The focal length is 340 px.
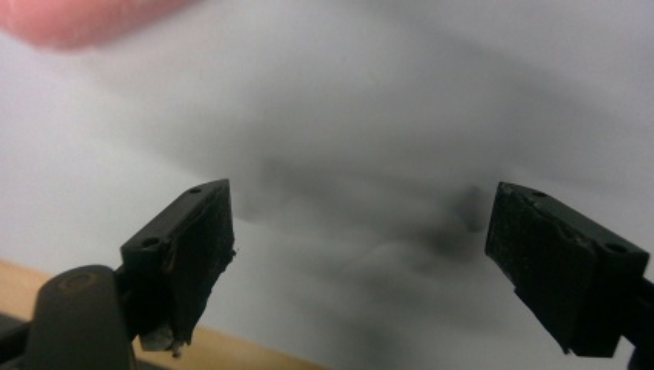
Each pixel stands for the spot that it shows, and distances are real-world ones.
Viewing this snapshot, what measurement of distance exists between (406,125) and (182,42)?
78 millimetres

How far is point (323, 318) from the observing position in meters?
0.13

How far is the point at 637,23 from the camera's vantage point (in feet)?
0.32

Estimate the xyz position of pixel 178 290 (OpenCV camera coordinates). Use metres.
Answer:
(-0.026, 0.018, 0.058)

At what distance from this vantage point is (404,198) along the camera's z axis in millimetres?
115

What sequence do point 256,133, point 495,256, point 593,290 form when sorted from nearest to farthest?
point 593,290 < point 495,256 < point 256,133

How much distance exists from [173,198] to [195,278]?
6.5cm

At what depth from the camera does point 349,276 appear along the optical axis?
4.87 inches

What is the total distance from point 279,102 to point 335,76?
0.79 inches

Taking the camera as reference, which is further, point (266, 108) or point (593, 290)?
point (266, 108)

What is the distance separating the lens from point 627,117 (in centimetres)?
10.4

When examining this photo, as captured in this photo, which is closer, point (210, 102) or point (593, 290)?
point (593, 290)

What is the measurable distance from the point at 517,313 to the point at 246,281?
0.10m

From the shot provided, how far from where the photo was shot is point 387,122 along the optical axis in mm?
110

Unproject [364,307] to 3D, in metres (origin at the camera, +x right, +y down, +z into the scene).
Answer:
(0.014, 0.046, 0.126)

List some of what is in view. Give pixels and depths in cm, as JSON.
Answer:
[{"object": "white sheet", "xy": [386, 116], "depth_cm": 10.9}]

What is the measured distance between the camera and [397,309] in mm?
125

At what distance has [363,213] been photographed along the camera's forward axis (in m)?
0.12
